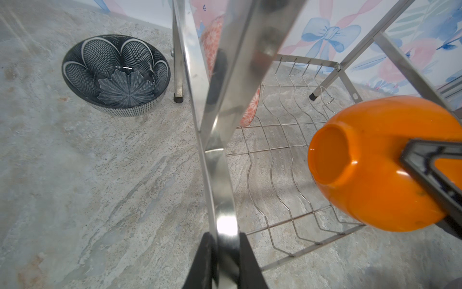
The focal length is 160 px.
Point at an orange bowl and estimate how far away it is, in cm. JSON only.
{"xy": [363, 180], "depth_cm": 12.2}
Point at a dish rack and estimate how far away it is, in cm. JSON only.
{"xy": [265, 205], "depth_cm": 24.3}
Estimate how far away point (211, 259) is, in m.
0.070
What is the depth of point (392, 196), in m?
0.114
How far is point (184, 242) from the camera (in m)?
0.194
